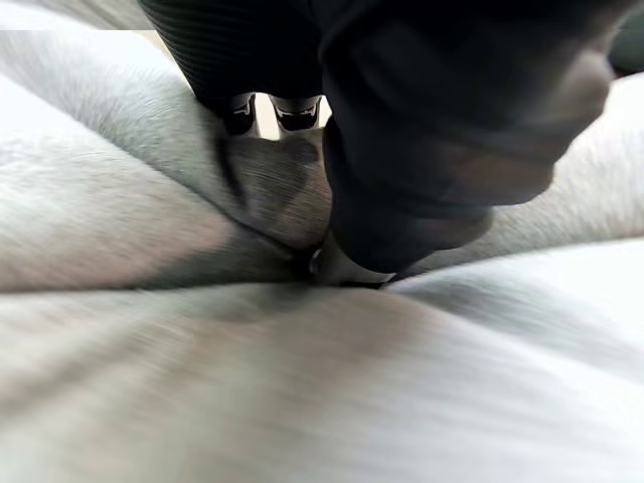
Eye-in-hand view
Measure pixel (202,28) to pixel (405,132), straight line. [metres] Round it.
I get 0.05 m.

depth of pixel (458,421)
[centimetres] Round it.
It's roughly 6 cm from the lens.

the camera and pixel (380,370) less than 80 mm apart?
Yep

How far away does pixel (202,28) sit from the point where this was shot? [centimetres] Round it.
Roughly 6 cm from the viewpoint.

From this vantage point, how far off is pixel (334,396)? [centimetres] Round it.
Its depth is about 6 cm.

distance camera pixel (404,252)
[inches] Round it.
Roughly 3 in.

